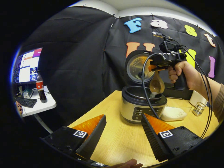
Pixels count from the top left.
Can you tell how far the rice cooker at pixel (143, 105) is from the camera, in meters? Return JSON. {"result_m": 0.221}
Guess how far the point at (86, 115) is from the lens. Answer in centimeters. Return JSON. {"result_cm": 31.2}
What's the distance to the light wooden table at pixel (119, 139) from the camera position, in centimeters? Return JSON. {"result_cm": 17.9}
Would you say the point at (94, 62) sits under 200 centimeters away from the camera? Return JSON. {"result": true}
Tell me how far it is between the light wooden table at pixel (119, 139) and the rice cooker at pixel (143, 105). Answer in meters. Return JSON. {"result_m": 0.163}
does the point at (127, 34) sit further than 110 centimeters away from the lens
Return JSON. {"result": false}
